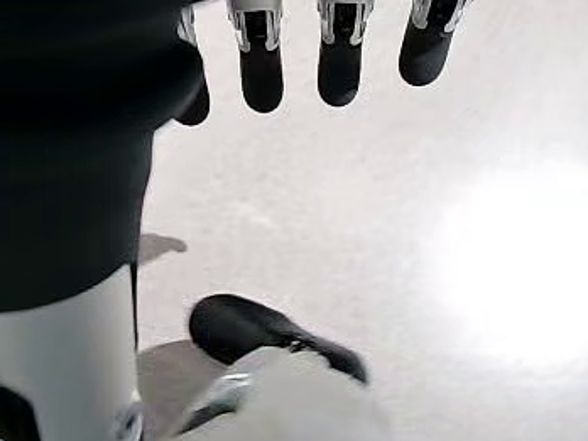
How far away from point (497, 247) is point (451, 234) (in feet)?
0.172

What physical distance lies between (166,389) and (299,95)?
0.381m

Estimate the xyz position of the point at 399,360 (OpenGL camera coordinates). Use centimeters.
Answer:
(11.7, -15.6, -57.4)

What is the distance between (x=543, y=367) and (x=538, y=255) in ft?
0.397

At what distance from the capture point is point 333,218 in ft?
1.994

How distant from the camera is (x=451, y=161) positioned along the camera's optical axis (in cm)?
60.1

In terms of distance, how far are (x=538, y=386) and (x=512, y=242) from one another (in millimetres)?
157

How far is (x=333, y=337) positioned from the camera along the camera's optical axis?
586 millimetres

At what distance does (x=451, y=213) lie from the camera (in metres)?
0.592

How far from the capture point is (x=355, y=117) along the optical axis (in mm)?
622

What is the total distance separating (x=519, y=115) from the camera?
0.599 m

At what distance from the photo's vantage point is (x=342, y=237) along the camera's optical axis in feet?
1.980

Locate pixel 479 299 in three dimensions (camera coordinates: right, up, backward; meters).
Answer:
(0.207, -0.089, -0.575)

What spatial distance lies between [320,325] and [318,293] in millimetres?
36

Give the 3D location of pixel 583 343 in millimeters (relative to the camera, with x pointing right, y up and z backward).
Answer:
(315, -134, -557)

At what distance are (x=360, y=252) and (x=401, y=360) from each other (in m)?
0.128

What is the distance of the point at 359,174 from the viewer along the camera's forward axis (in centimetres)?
61.1

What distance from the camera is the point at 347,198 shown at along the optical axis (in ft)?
1.998
